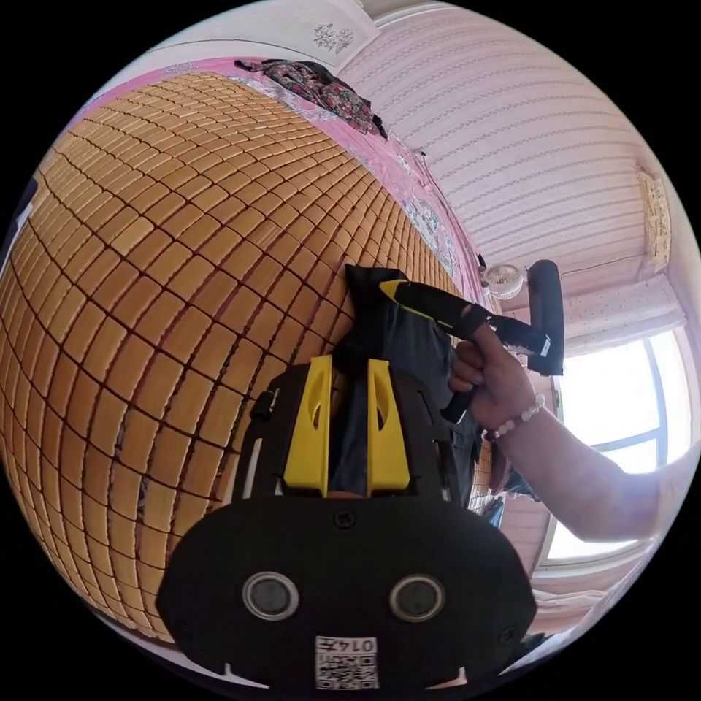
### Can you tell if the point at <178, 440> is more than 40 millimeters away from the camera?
Yes

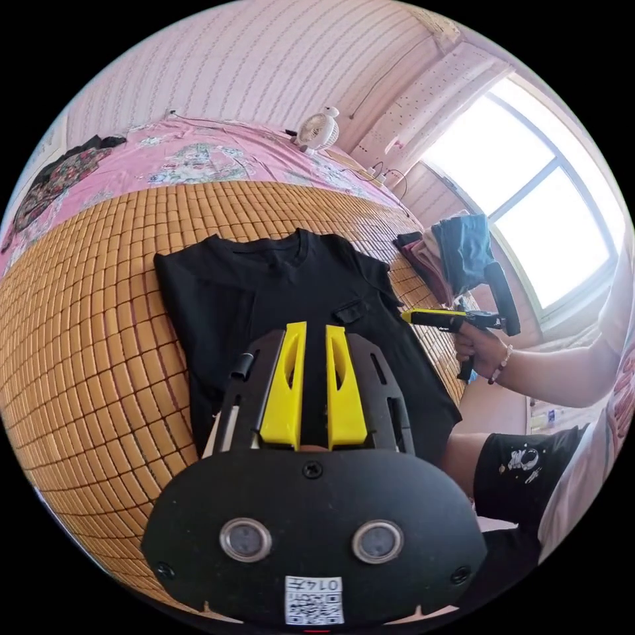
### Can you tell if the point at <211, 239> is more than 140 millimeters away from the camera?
Yes

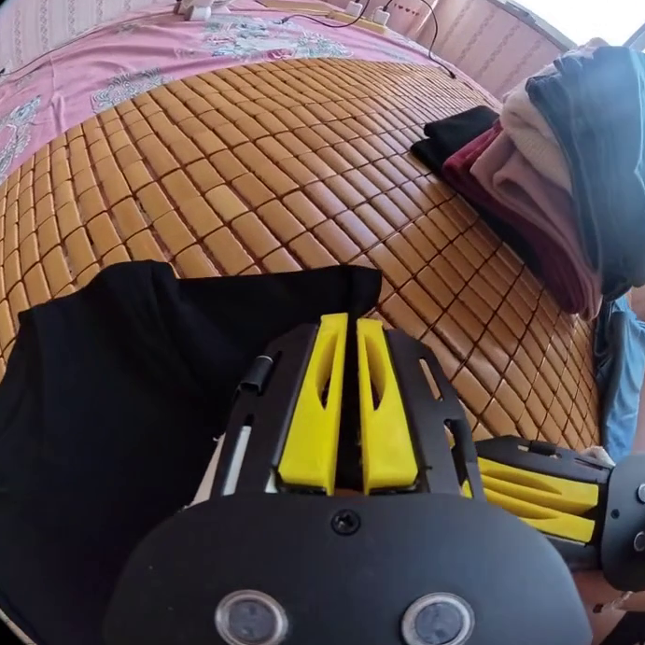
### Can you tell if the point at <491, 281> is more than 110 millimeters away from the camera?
Yes

